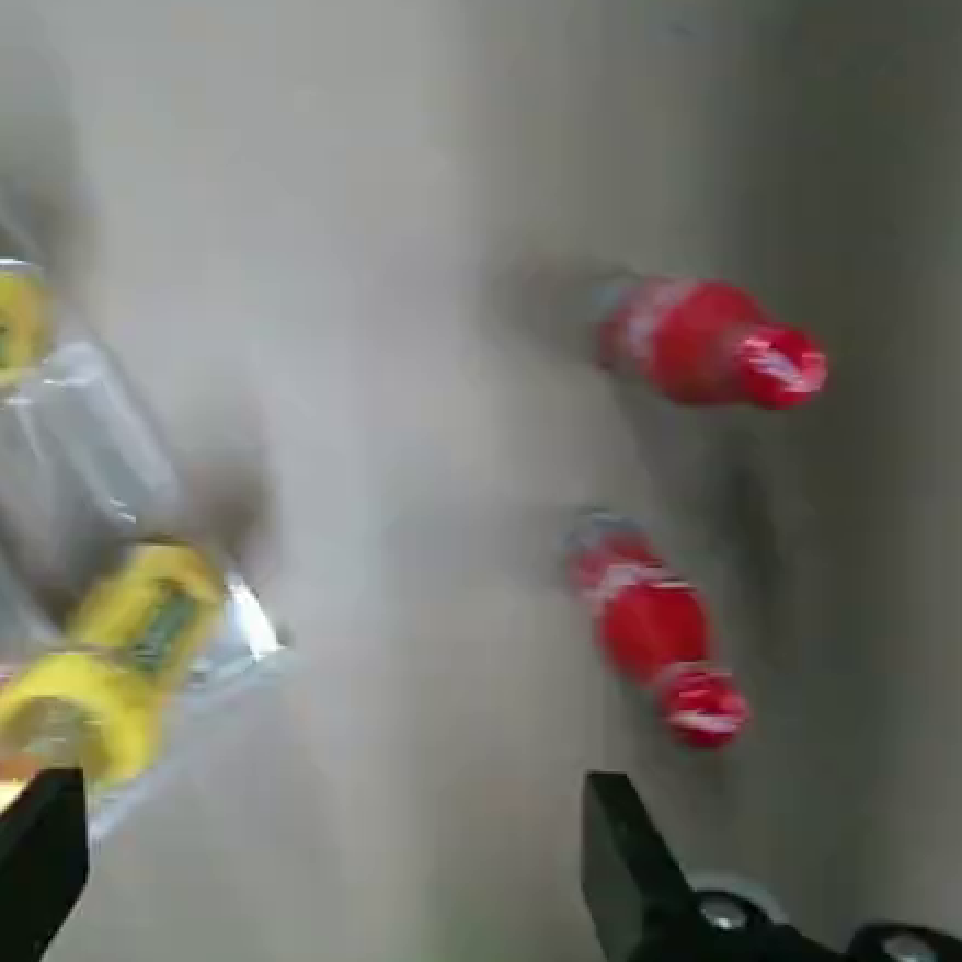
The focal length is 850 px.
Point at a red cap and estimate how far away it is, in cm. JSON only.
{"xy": [783, 367], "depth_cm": 29.2}
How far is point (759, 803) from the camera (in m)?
0.541
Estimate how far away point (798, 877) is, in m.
0.556
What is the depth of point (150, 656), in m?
0.380
